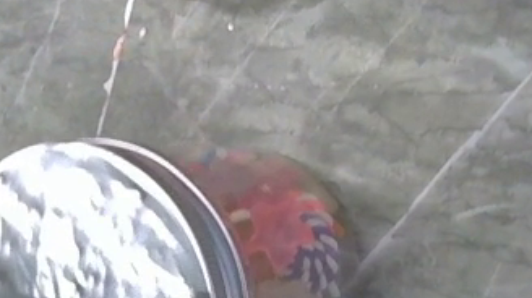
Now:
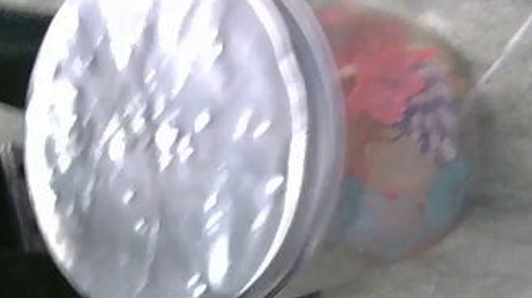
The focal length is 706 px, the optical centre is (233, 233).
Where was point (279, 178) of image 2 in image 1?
moved
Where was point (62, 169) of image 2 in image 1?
moved
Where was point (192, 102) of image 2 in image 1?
moved
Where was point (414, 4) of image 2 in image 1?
[327, 157]
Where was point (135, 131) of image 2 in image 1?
moved
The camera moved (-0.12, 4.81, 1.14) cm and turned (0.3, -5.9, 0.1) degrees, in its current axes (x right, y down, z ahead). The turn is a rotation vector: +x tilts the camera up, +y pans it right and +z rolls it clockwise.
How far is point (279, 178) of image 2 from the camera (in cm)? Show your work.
Match in image 1: it moved, so can't triangulate
Depth by eye ≈ 13.8 cm
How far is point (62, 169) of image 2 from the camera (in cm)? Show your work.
Match in image 1: it moved, so can't triangulate
Depth by eye ≈ 16.7 cm
